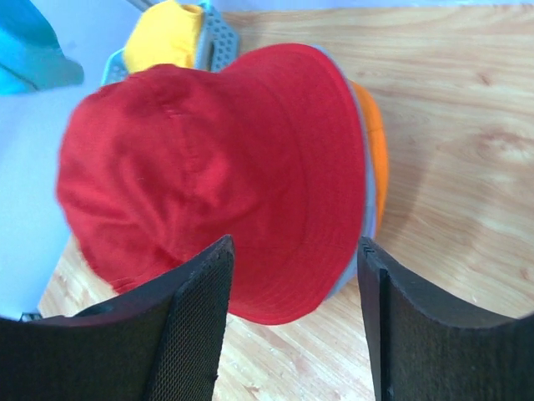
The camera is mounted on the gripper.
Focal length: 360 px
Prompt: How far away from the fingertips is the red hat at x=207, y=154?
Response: My estimate: 7.9 centimetres.

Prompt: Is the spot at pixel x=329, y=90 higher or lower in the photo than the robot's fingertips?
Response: In the photo, the spot at pixel x=329, y=90 appears higher than the robot's fingertips.

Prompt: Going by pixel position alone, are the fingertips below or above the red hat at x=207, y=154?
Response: In the 2D image, the fingertips are below the red hat at x=207, y=154.

